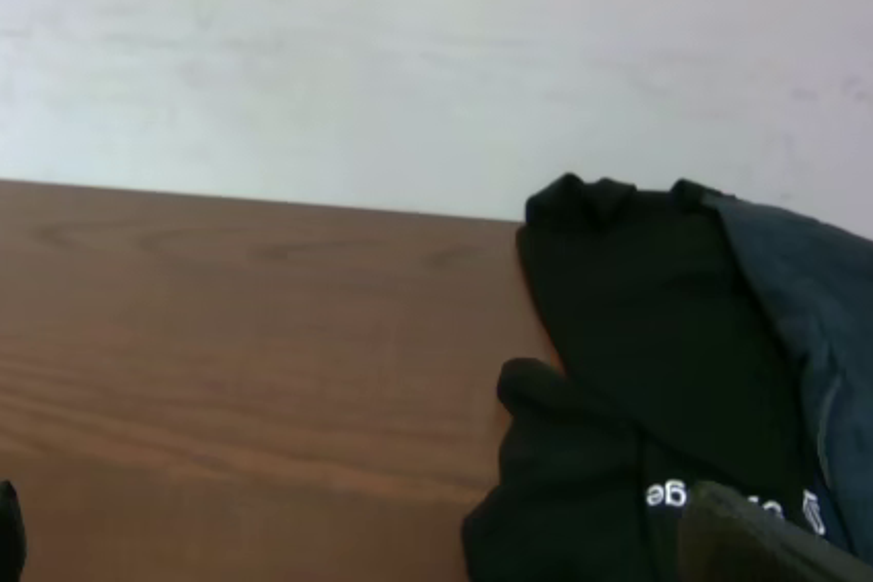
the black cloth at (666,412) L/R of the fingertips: right
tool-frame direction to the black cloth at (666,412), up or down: down
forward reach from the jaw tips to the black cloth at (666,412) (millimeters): 192
